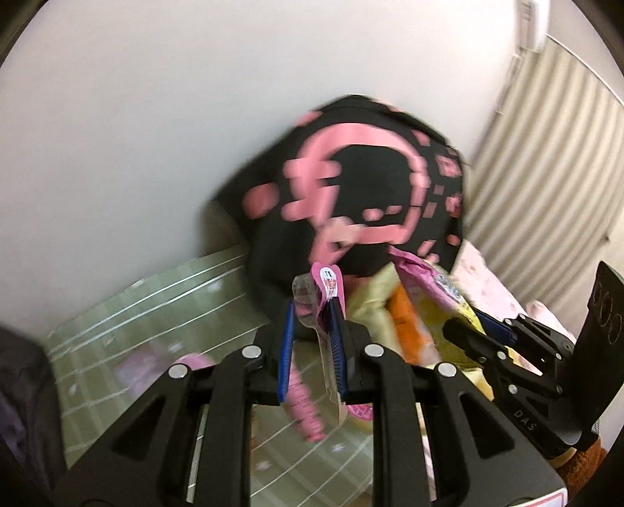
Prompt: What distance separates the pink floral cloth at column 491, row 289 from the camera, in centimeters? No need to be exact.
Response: Roughly 119 cm

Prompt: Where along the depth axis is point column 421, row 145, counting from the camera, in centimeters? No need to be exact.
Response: Roughly 47 cm

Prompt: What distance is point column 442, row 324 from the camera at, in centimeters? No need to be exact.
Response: Roughly 15 cm

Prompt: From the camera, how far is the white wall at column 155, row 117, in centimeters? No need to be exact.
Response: Roughly 17 cm

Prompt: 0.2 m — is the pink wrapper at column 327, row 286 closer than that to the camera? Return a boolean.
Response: True

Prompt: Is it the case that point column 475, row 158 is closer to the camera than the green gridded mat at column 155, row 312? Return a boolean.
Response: False

